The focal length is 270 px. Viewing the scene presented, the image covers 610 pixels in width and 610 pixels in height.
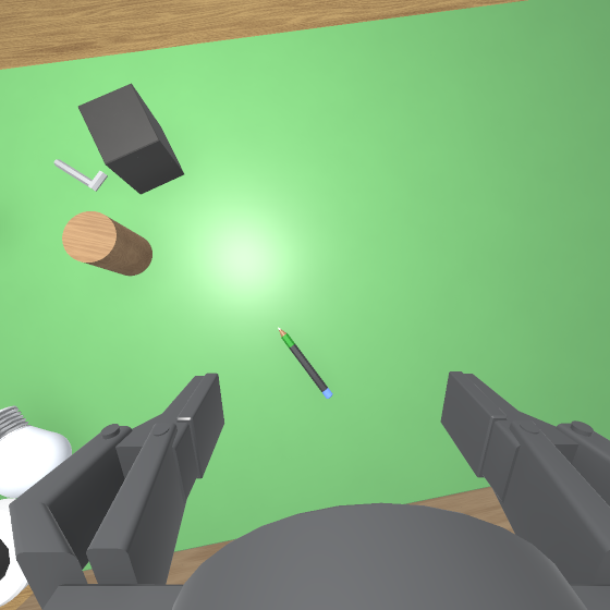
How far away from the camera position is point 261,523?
280 mm

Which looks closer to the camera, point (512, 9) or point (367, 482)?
point (367, 482)

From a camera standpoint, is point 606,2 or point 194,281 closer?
point 194,281

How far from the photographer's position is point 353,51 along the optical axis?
1.087ft

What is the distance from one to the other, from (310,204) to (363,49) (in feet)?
0.695

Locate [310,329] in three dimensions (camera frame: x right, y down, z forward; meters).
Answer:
(0.007, 0.028, 0.299)

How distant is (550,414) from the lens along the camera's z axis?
29.8 cm

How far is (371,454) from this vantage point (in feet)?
0.948

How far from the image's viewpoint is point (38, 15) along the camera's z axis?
127.1 cm

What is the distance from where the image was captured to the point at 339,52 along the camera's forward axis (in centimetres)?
33.1

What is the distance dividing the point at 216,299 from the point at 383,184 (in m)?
0.238

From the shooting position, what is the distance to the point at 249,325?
29.8 centimetres

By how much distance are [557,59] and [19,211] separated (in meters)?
0.679

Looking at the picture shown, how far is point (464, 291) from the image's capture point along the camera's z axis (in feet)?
1.010

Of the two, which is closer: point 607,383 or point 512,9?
point 607,383

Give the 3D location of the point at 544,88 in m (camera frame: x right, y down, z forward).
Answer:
(0.300, -0.271, 0.333)

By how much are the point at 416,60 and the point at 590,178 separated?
0.847ft

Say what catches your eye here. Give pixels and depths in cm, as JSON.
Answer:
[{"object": "cylinder", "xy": [106, 244], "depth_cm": 24.1}, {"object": "pencil", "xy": [305, 364], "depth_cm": 28.8}, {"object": "bulb", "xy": [26, 452], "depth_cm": 23.8}, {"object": "box", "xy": [131, 139], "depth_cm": 25.3}, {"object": "hex key", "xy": [81, 177], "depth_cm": 30.0}]
